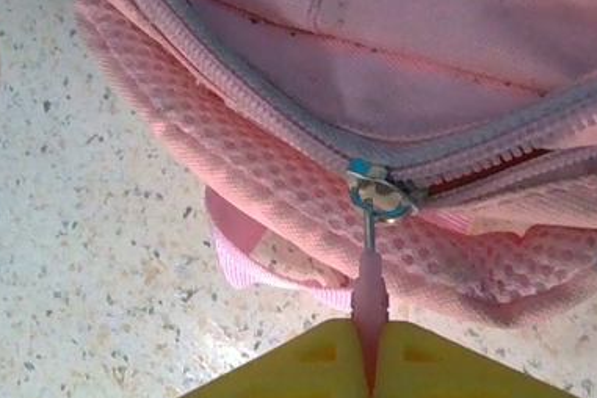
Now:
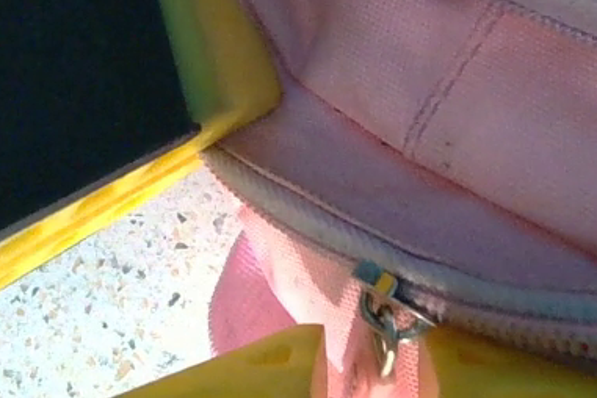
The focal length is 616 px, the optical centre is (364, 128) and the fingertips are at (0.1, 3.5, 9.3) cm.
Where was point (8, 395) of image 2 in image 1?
[59, 312]
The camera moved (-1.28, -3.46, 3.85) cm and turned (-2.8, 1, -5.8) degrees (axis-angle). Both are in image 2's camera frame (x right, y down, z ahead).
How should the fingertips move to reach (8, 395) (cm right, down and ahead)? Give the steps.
In image 1: (59, 312)
Lens distortion: small
With the camera's turn undone = (59, 312) rotated by (2.8, -1, 5.8) degrees = (34, 249)
Parallax in y = 249 − 395 = -146 px
Pixels from centre = 249 − 128 = 121 px
Depth = (focal length × move down − pixels from centre × move ahead) ÷ parallax = (616 × (-3.46) − 121 × 3.85) ÷ (-146) = (-2131.36 − 465.85) ÷ (-146) = -2597.21 ÷ (-146) = 17.8 cm
Right of the camera = (x − centre x) × depth ÷ focal length = (8 − 364) × 17.8 ÷ 616 = -10.3 cm
Down from the camera = (y − centre y) × depth ÷ focal length = (395 − 128) × 17.8 ÷ 616 = 7.7 cm
From the fingertips = (right, down, depth) − fingertips = (-10.3, 7.7, 17.8) − (0.1, 3.5, 9.3) = (-10.4, 4.2, 8.5) cm
Between the fingers? no
